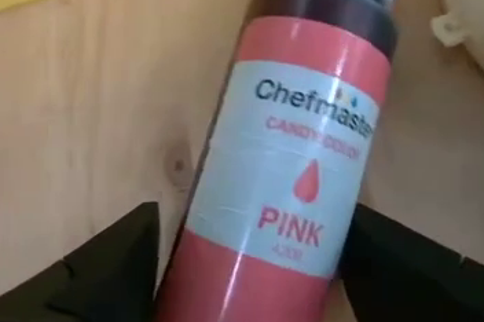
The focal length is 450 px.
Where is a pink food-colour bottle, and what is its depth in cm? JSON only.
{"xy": [279, 174], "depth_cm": 8.0}
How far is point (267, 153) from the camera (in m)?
0.081
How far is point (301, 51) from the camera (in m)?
0.083
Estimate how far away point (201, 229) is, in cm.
8.4
